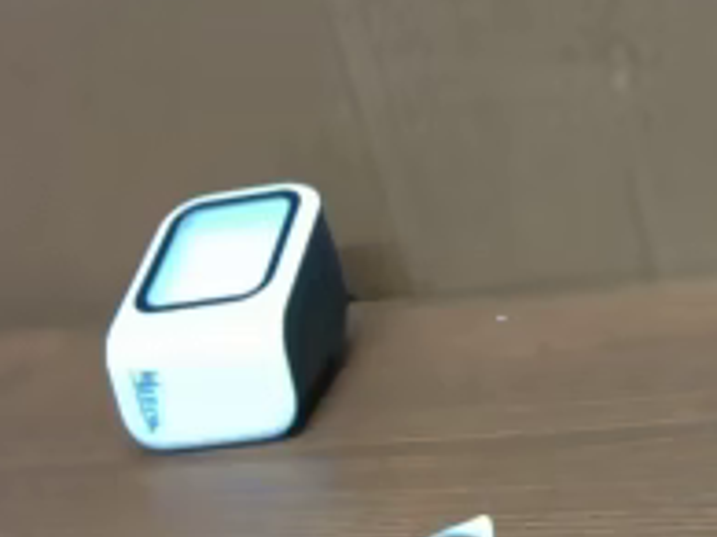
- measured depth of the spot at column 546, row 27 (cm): 61.5
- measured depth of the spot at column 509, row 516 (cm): 46.5
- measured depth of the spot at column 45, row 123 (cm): 78.7
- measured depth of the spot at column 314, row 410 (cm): 60.8
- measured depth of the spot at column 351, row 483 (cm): 52.9
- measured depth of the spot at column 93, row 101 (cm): 76.2
